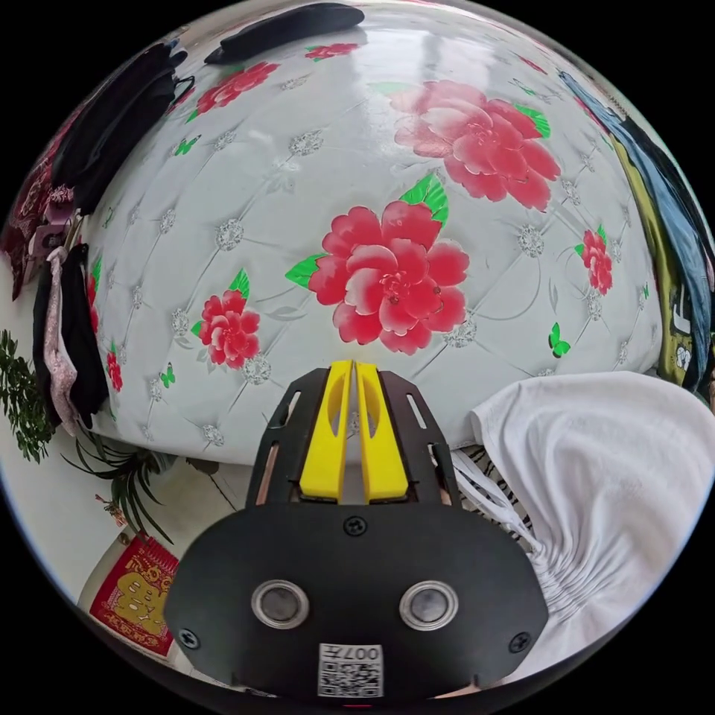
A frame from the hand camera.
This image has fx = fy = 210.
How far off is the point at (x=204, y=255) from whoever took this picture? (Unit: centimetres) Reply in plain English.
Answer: Maybe 15.6cm.
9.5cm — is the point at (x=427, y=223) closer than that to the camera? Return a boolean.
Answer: False
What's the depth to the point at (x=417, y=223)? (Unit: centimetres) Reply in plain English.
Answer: Its depth is about 13.9cm.
